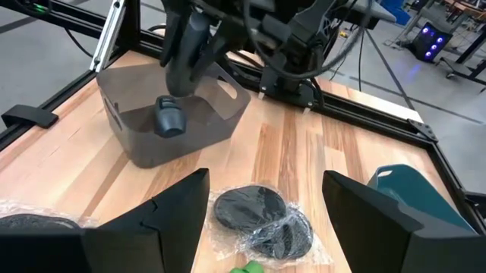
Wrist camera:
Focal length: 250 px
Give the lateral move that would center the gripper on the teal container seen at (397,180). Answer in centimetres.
26.1 cm to the right
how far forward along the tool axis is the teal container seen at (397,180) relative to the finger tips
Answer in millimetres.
around 282 mm
